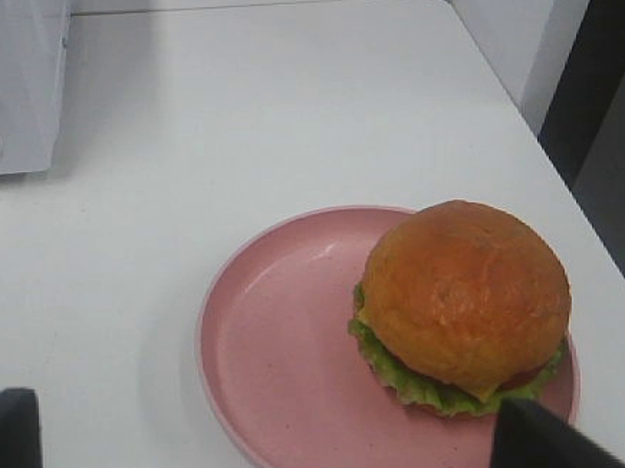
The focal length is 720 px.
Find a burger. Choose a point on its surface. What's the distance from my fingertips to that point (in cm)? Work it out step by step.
Where the fingertips would meet: pixel (274, 443), depth ≈ 12.0 cm
Burger: pixel (463, 305), depth ≈ 31.4 cm
Ahead = object depth - fingertip depth = 31.4 - 12.0 = 19.4 cm
Right of the fingertips ≈ 8.3 cm
Down from the fingertips ≈ -1.0 cm
Distance = sqrt(ahead^2 + right^2 + down^2) = sqrt(19.4^2 + 8.3^2 + (-1.0)^2) = 21.1 cm
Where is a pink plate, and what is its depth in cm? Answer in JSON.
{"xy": [288, 385], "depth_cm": 38.3}
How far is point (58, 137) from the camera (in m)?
0.54
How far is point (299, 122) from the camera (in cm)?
54.7
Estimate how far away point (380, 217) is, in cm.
44.3
